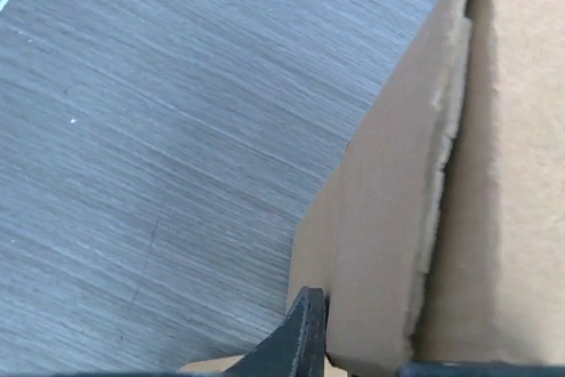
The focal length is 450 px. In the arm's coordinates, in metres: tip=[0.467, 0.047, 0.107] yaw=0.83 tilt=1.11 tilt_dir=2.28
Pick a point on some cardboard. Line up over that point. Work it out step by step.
Cardboard: at (564, 227)
Going straight down, the gripper lands at: (335, 303)
Offset right in the image ≈ 0.014 m
Offset up in the image ≈ 0.003 m
Image right, in the arm's axes = (cos(yaw), sin(yaw)) = (cos(0.83), sin(0.83)) = (0.675, 0.738)
Image up, in the arm's axes = (-sin(yaw), cos(yaw)) = (-0.738, 0.675)
Move = offset right × image right + offset up × image up = 0.014 × (0.675, 0.738) + 0.003 × (-0.738, 0.675) = (0.007, 0.012) m
Target = tip + move = (0.467, 0.047) + (0.007, 0.012) = (0.474, 0.059) m
Distance to move = √(0.007² + 0.012²) = 0.014 m
Already lined up (within 0.02 m)? 0.014 < 0.02, so yes
